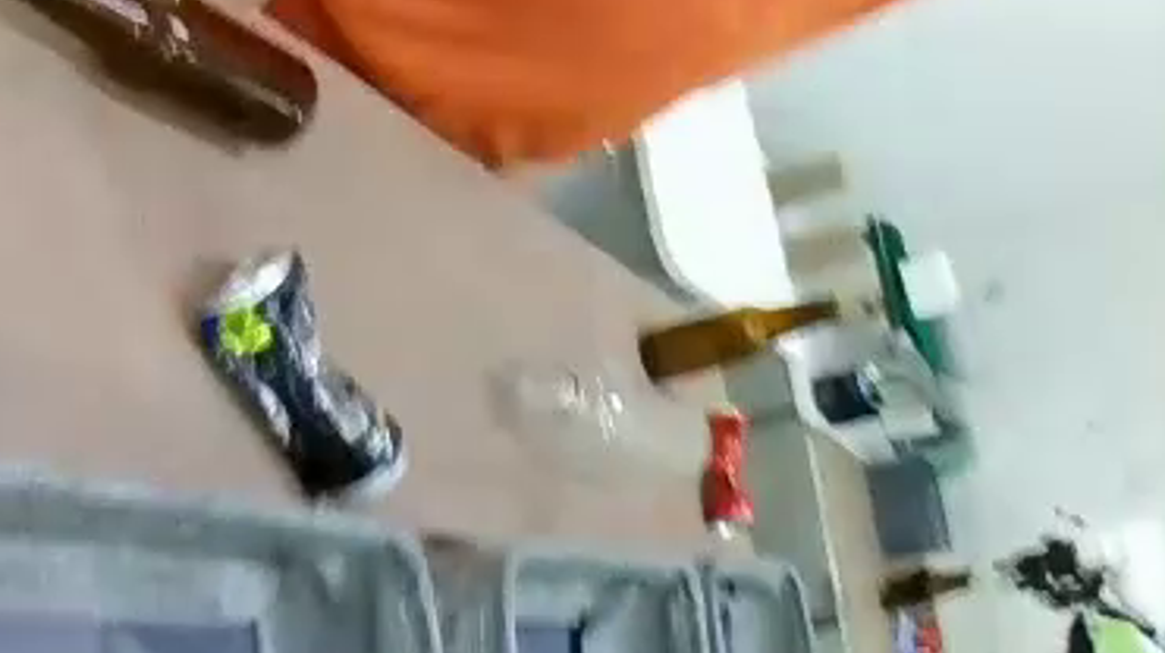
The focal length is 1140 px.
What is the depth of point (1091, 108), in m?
3.103
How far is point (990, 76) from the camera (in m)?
3.043
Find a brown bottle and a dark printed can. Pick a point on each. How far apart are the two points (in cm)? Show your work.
Brown bottle: pixel (158, 39), depth ≈ 49.3 cm
Dark printed can: pixel (334, 431), depth ≈ 55.1 cm
Gap in the image plane ≈ 19.9 cm
Depth gap = 55.1 - 49.3 = 5.8 cm
Straight-line distance = sqrt(gap in the image plane^2 + depth gap^2) = sqrt(19.9^2 + 5.8^2) = 20.7 cm
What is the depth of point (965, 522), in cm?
341.4
